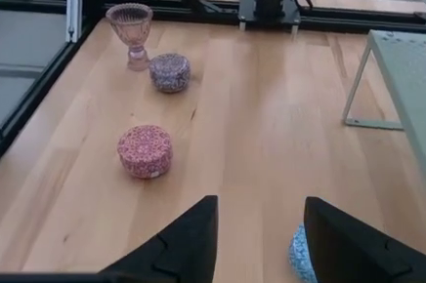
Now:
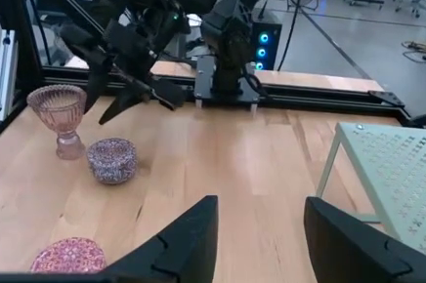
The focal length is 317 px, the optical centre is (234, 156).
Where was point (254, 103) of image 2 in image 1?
[295, 25]
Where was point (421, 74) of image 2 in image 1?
out of view
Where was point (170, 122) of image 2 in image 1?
[217, 43]
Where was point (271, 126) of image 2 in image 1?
[310, 47]
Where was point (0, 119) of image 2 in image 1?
[74, 41]
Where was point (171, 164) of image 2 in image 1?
[218, 78]
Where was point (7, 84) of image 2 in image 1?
[77, 9]
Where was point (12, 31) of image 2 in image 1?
out of view
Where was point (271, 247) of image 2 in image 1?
[303, 144]
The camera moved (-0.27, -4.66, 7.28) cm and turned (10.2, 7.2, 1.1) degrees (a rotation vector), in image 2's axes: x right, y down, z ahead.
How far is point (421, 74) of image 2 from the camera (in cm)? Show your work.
Match in image 1: out of view, so can't triangulate
Depth ≈ 330.8 cm
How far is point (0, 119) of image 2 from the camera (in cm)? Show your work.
Match in image 1: (74, 41)
Lens distortion: small
Without the rotation = (74, 41) rotated by (-10.2, -7.2, -1.1) degrees = (28, 99)
Shift in x = 28 - 0 = 28 px
Pixels from centre = 28 - 234 = -206 px
Depth = (focal length * move right - pixels from centre * move ahead) / shift = (317 * (-0.27) - (-206) * 7.28) / 28 = (-85.59 - (-1499.68)) / 28 = 1414.09 / 28 = 50.5 cm
